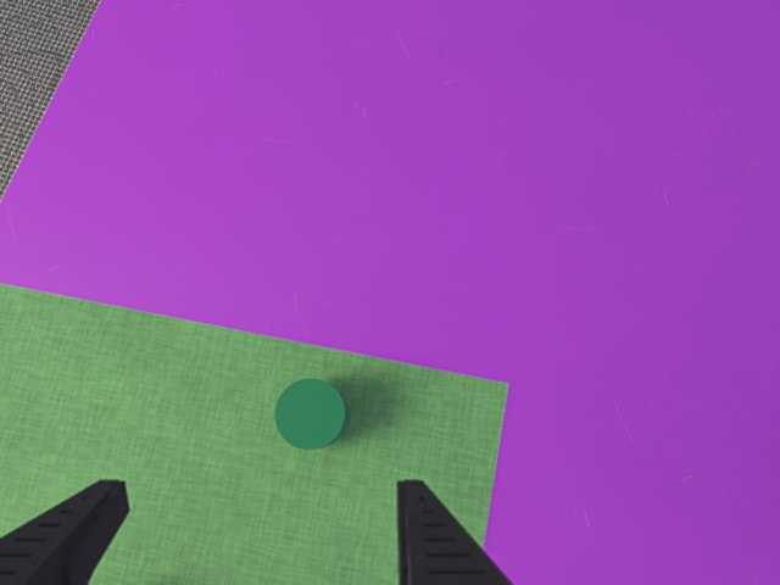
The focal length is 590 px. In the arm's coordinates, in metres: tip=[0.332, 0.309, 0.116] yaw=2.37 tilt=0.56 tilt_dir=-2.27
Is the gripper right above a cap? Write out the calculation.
Cap: at (312, 413)
Spot straight below the gripper: (341, 458)
Offset right in the picture ≈ -0.012 m
Offset up in the picture ≈ 0.022 m
Picture right, in the arm's axes = (cos(yaw), sin(yaw)) = (cos(2.37), sin(2.37)) = (-0.717, 0.697)
Picture up, in the arm's axes = (-sin(yaw), cos(yaw)) = (-0.697, -0.717)
Move = offset right × picture right + offset up × picture up = -0.012 × (-0.717, 0.697) + 0.022 × (-0.697, -0.717) = (-0.007, -0.024) m
Goal = tip + move = (0.332, 0.309) + (-0.007, -0.024) = (0.325, 0.285) m
Distance to move = √((-0.007)² + (-0.024)²) = 0.025 m
Lined up (within 0.02 m)? 0.025 ≥ 0.02, so no
